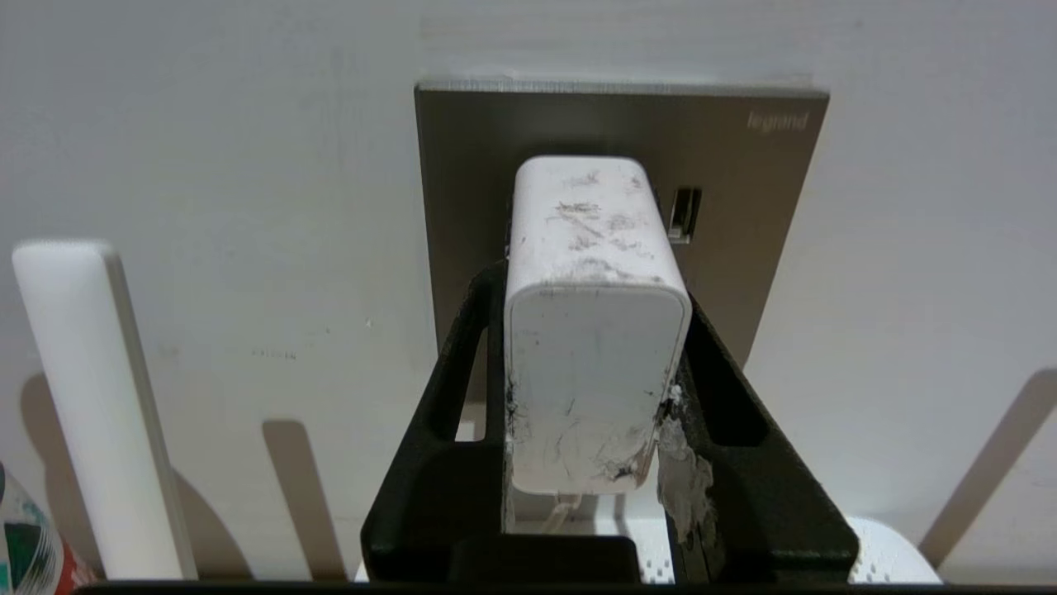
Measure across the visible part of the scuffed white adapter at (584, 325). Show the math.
Actual span ≈ 3.1 cm
Edge pixels: (504, 324), (688, 328)
Apparent span = √((688 - 504)² + (328 - 324)²) = 184 px
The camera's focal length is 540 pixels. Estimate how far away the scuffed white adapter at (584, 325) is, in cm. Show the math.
Distance from the camera = focal length × actual span / apparent span = 540 × 3.1 / 184 = 9.1 cm
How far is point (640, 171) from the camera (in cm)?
11.5
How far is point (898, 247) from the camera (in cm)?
14.4
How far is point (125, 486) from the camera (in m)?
0.09
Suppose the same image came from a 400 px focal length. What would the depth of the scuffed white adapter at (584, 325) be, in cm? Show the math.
Distance from the camera = focal length × actual span / apparent span = 400 × 3.1 / 184 = 6.7 cm
